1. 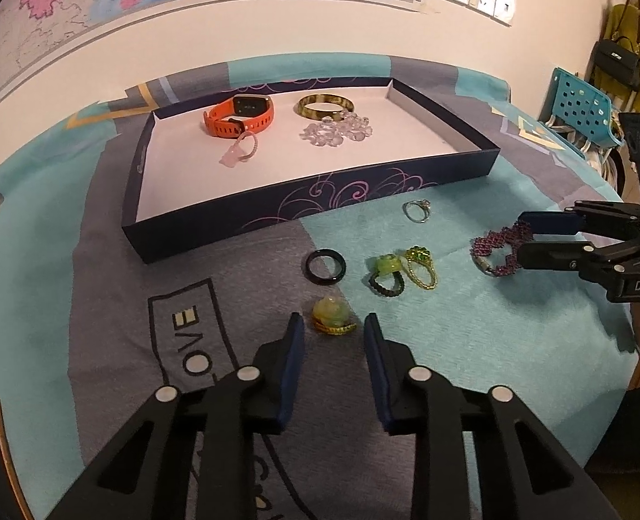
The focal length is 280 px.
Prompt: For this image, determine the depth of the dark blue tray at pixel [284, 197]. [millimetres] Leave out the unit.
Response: 154

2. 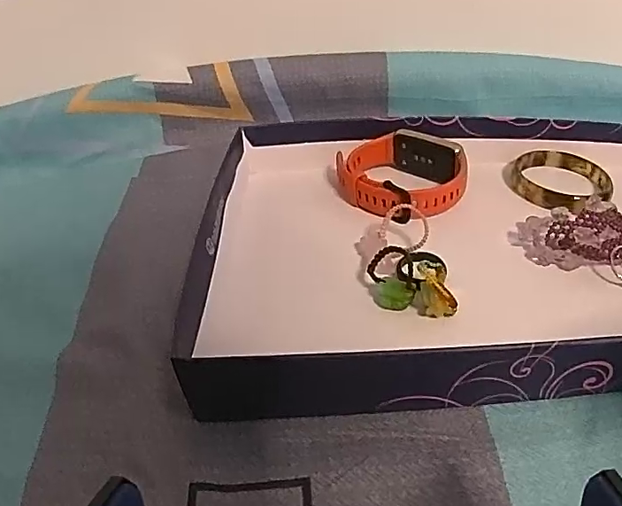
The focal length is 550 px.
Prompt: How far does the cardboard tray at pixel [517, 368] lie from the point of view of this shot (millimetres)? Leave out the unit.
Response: 164

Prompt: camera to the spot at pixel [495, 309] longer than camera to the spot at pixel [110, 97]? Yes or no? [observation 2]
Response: No.

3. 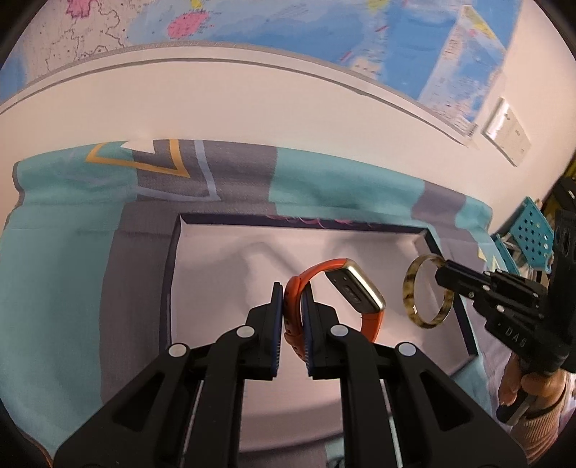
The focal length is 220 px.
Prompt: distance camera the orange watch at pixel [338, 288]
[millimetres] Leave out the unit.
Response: 138

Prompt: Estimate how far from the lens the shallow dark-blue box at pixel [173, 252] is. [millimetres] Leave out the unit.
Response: 157

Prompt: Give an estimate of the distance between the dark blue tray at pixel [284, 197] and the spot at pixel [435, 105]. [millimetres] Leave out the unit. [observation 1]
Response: 227

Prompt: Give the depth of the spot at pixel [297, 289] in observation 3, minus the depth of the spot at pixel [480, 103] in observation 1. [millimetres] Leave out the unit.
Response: -258

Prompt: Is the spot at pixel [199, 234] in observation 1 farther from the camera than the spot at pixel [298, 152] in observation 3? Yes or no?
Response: No.

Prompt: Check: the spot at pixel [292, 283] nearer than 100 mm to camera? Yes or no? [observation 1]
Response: No.

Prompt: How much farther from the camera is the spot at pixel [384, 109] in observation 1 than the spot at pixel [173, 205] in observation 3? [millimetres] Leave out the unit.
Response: 80

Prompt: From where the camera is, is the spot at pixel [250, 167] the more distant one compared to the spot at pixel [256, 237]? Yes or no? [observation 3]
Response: Yes.

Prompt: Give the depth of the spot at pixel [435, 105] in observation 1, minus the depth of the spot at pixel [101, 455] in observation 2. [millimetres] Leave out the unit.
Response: 84

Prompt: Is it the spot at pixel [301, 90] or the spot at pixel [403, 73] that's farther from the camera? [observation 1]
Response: spot at pixel [403, 73]

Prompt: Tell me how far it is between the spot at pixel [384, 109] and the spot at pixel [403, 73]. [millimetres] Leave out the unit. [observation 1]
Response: 168

